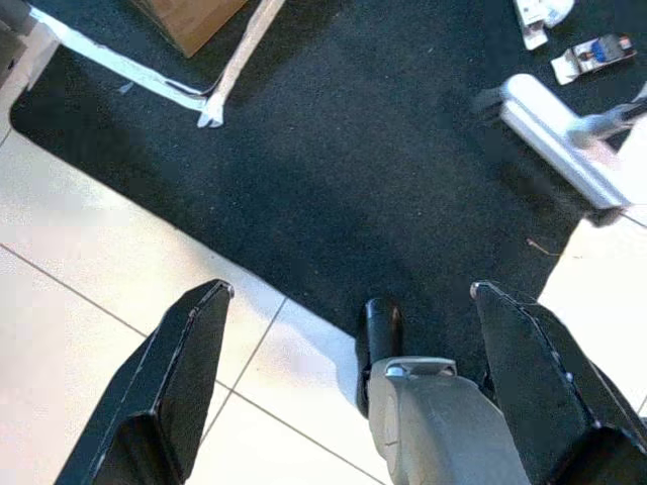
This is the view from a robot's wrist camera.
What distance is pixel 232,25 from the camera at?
Somewhere near 70.6 cm.
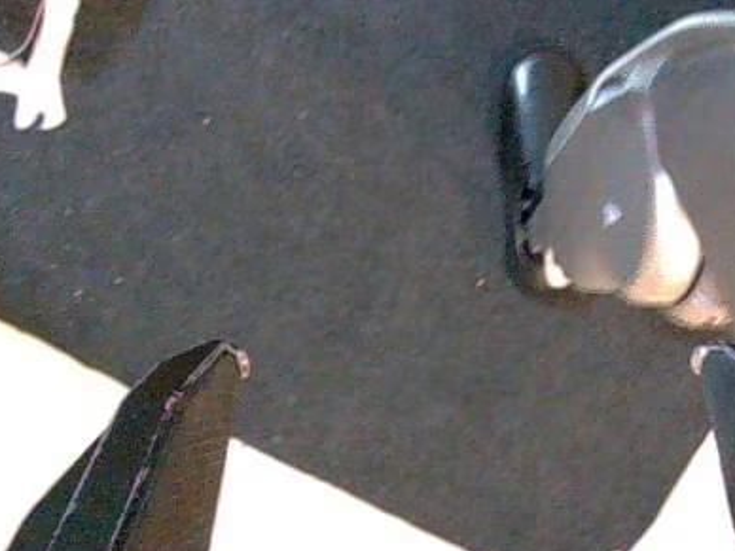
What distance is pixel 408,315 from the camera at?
Somewhere near 63.6 cm.
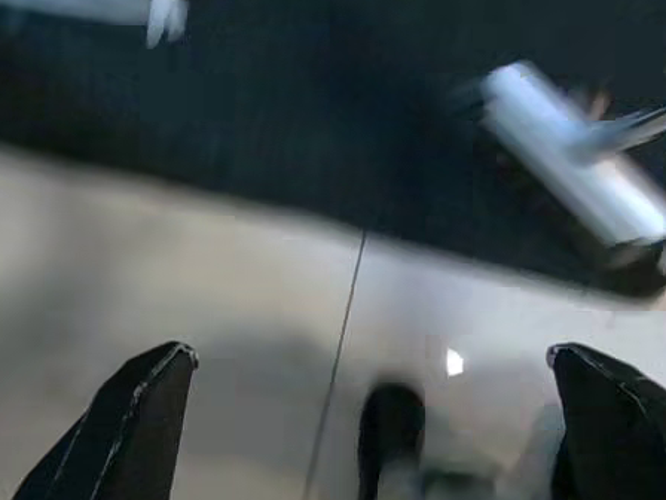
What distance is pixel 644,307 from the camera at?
Somewhere near 67.0 cm.
